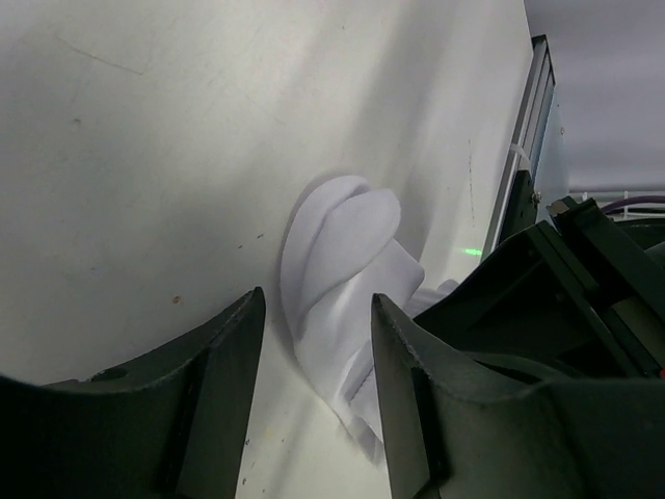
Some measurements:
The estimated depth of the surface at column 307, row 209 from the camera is 0.172m.
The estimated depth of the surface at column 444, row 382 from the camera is 0.070m.
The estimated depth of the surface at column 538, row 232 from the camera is 0.174m.
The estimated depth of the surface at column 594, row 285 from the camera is 0.142m.
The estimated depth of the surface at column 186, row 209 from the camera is 0.128m.
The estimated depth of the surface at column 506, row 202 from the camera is 0.391m.
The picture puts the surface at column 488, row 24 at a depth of 0.335m.
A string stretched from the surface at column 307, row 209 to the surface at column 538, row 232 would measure 0.100m.
